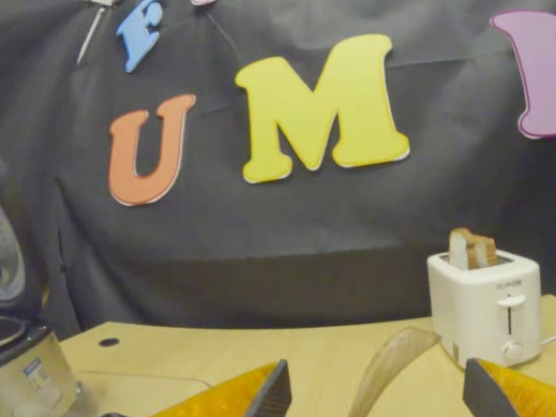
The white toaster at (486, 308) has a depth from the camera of 359 mm.
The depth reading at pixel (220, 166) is 783 mm.
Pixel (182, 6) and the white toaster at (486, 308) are 1193 mm apart.
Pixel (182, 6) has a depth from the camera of 898 mm.
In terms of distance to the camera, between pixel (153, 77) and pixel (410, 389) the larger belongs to pixel (153, 77).
